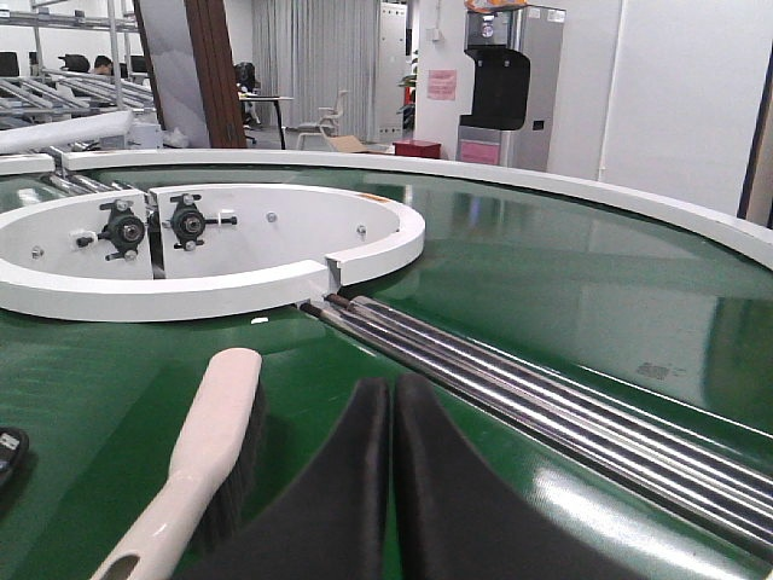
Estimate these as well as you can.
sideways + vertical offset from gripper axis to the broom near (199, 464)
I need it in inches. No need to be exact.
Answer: Shift 4 in to the left and 5 in down.
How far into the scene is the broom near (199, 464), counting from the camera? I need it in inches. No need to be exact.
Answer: 12 in, roughly.
